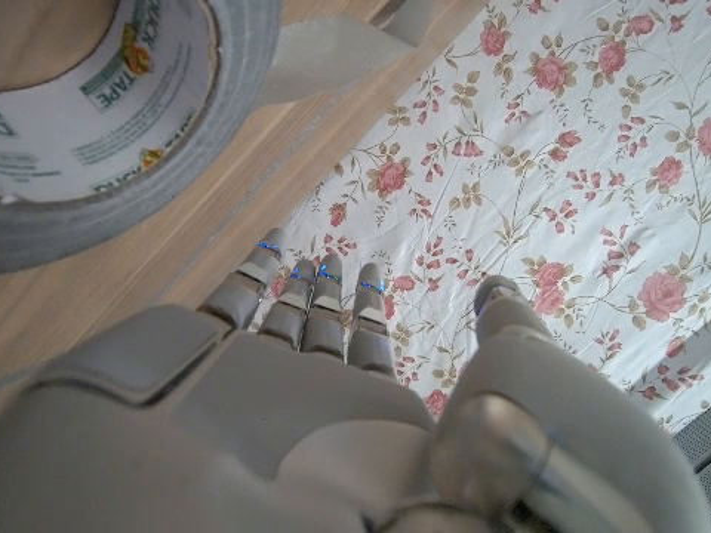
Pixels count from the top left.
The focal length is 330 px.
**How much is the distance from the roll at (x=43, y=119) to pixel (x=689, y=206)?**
~90 centimetres

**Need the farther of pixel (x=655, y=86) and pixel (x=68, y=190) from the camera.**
pixel (x=655, y=86)

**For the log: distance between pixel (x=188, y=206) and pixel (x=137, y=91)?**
~17 centimetres

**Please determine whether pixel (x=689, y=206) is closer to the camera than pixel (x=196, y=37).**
no

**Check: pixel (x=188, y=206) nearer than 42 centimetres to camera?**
yes

